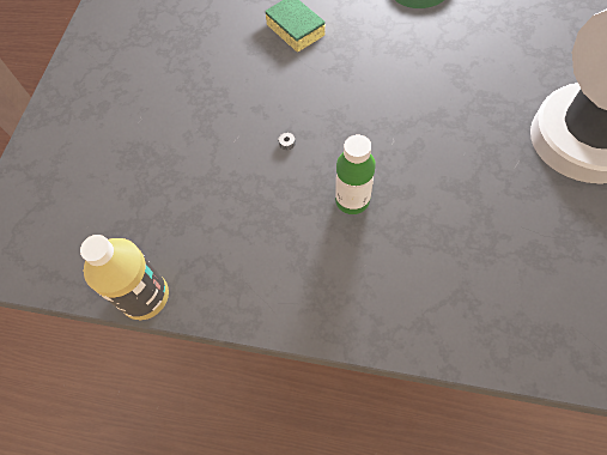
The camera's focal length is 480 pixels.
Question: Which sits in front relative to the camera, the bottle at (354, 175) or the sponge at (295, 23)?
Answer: bottle

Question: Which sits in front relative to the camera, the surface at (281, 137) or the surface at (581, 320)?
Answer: surface at (581, 320)

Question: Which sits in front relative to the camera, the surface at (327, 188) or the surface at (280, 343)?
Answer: surface at (280, 343)

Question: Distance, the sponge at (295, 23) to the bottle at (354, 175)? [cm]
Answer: 34.5

